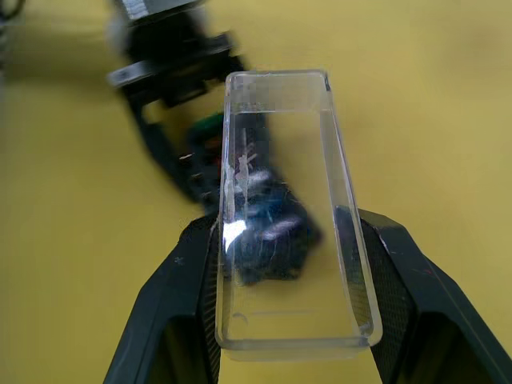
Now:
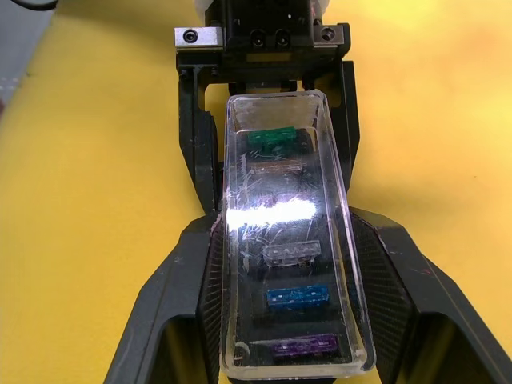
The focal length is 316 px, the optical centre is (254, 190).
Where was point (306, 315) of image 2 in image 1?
moved
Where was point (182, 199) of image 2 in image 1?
[141, 206]
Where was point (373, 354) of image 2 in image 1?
on the gripper
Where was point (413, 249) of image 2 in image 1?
on the gripper
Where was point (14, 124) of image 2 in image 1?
out of view
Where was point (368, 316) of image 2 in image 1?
on the gripper
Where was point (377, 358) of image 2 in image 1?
on the gripper
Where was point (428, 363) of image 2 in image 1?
on the gripper
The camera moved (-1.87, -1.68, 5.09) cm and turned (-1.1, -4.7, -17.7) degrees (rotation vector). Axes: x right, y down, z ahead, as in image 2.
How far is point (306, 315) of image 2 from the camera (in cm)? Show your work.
Same point in image 1: it moved, so can't triangulate
Depth ≈ 8.3 cm
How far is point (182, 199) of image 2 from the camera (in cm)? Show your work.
Same point in image 1: (141, 206)
Lens distortion: small
Corrected for the turn = (141, 206) rotated by (1.1, 4.7, 17.7) degrees = (170, 169)
Shift in y = 169 - 199 = -30 px
Pixels from centre = 169 - 190 = -21 px
Depth = (focal length × move down - pixels from centre × move ahead) / shift = (316 × (-1.68) - (-21) × 5.09) / (-30) = (-530.88 - (-106.89)) / (-30) = -423.99 / (-30) = 14.1 cm
